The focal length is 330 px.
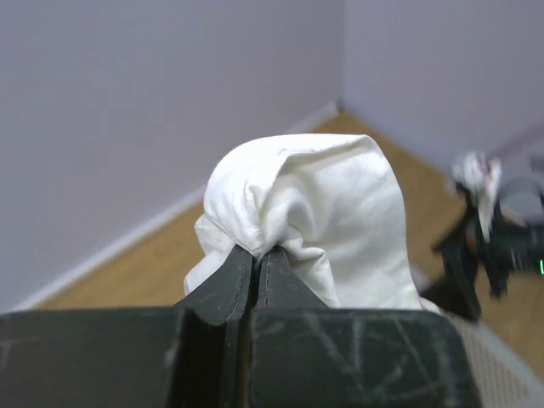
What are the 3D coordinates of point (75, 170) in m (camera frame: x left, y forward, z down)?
(0.343, 0.568, -0.066)

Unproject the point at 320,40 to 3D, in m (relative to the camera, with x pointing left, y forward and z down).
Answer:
(-0.098, 0.709, -0.361)

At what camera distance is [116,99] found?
0.540m

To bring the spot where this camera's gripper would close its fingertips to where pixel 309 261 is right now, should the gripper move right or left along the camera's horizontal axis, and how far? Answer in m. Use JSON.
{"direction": "right", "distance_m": 0.021}

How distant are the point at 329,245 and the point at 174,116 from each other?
544 mm

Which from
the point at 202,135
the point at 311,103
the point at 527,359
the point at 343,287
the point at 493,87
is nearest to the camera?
the point at 343,287

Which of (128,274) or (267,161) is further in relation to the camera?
(128,274)

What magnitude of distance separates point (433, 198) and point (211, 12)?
0.551 m

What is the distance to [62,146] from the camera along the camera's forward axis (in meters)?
0.533

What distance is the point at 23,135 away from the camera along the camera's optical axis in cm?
49.2

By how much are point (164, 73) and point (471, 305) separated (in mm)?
558

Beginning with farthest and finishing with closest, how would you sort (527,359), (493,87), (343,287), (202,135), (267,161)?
(202,135) → (493,87) → (527,359) → (343,287) → (267,161)

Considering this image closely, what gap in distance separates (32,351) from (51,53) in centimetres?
55.7

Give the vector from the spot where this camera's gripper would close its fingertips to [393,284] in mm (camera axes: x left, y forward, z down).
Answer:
(-71, 31, 25)

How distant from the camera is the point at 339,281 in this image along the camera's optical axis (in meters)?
0.161

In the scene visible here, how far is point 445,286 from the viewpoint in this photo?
0.366 metres

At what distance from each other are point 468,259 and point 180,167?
1.798 ft

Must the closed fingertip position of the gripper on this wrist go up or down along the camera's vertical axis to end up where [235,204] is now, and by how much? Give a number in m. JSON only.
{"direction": "up", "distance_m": 0.018}

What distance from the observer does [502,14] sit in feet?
1.629

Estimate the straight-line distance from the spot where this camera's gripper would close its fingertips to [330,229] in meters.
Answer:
0.032

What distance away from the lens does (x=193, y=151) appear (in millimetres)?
692

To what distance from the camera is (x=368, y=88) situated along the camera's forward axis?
2.616 ft

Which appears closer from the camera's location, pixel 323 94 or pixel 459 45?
pixel 459 45

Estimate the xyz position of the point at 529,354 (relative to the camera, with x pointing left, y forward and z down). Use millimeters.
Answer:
(-374, 483, 213)

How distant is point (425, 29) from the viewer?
0.602 m

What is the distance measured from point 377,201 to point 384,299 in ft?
0.178
